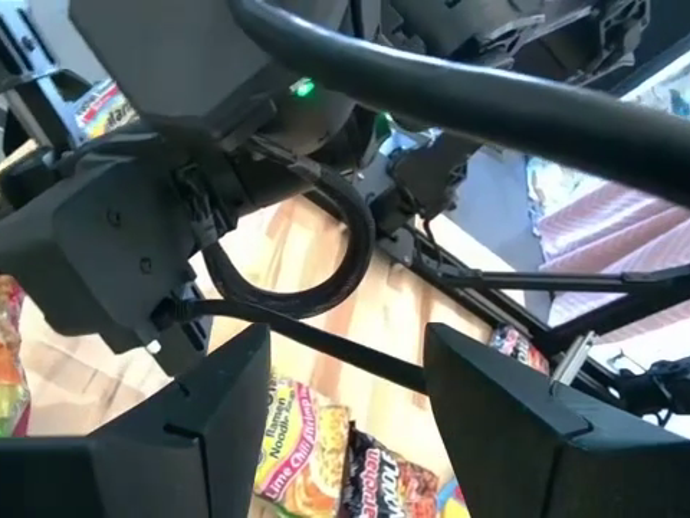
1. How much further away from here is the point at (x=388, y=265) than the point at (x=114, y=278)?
580 millimetres.
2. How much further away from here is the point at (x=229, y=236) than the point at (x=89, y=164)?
386 millimetres.
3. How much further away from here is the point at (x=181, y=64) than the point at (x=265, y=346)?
28 millimetres.
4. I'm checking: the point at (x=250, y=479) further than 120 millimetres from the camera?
No.
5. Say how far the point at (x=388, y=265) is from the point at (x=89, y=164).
597 millimetres.
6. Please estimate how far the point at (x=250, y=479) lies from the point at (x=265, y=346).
25 millimetres.
